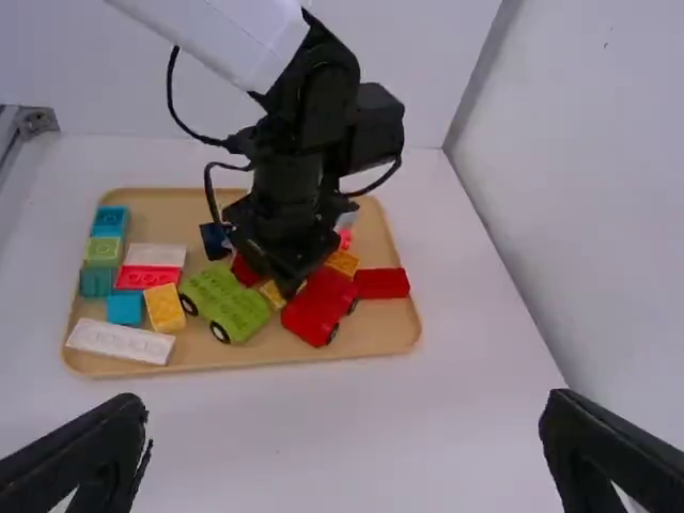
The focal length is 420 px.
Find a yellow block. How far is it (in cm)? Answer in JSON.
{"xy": [166, 308], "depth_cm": 43.8}
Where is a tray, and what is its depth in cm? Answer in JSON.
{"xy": [373, 339], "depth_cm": 48.5}
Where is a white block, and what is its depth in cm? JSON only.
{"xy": [119, 342], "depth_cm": 41.3}
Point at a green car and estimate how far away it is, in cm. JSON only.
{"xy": [229, 305], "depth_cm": 45.1}
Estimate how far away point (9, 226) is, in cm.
49.6
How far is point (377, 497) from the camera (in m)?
0.381
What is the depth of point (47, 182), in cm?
55.1
